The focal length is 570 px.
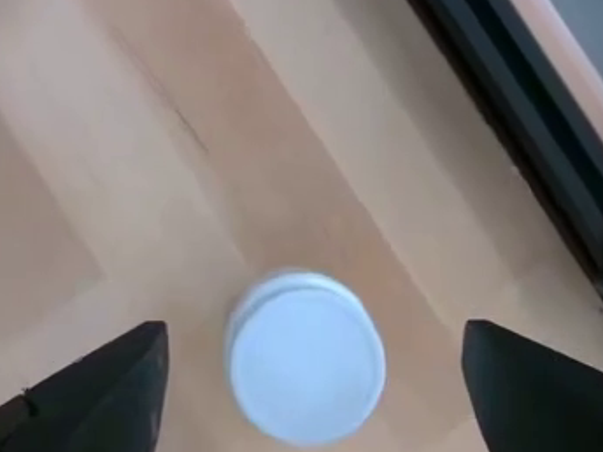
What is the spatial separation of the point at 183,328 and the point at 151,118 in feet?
0.242

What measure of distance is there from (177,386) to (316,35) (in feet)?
0.432

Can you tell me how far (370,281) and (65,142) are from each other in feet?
0.382

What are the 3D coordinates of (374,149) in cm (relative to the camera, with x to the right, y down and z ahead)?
(2.5, -2.6, 20.3)

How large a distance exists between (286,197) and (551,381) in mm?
133

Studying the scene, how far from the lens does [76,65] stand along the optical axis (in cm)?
19.8

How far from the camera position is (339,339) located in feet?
0.399

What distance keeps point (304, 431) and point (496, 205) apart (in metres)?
0.121

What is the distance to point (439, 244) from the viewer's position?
0.203 meters

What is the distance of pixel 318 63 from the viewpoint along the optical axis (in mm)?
204

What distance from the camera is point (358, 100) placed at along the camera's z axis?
0.204 m

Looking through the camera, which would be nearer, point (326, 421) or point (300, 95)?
point (326, 421)

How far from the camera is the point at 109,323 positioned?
194 millimetres

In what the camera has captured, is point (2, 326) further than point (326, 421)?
Yes

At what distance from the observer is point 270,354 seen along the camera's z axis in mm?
119

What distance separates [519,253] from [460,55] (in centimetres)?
7.3

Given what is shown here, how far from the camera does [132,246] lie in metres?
0.196

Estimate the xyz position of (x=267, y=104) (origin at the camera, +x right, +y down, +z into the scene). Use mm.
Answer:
(-12, -42, 202)

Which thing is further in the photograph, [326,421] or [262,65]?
[262,65]

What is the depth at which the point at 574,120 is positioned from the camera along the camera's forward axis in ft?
0.619

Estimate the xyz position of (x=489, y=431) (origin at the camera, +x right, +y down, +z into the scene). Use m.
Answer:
(0.032, 0.035, 0.095)
